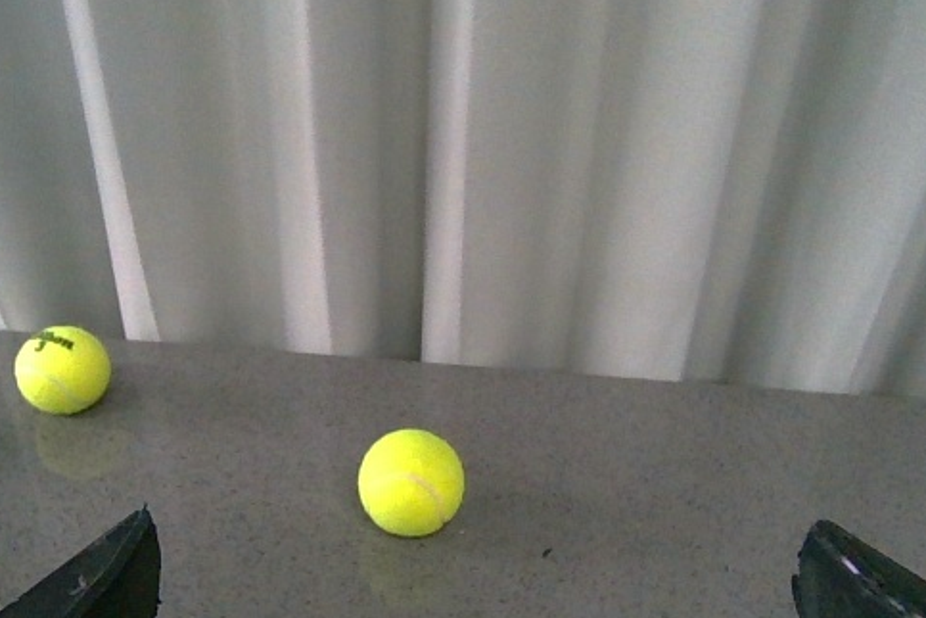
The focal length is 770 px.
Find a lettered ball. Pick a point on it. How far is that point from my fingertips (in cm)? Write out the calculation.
Where the fingertips would meet: pixel (463, 538), depth: about 10.0 cm
Lettered ball: pixel (64, 367), depth: about 57.5 cm
Ahead = object depth - fingertip depth = 57.5 - 10.0 = 47.5 cm
Right of the fingertips: about -26.4 cm
Down from the fingertips: about -2.2 cm
Total distance = sqrt(ahead^2 + right^2 + down^2) = sqrt(47.5^2 + (-26.4)^2 + (-2.2)^2) = 54.4 cm
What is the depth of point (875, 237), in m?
0.590
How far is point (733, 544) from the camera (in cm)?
49.5
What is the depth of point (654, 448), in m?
0.586
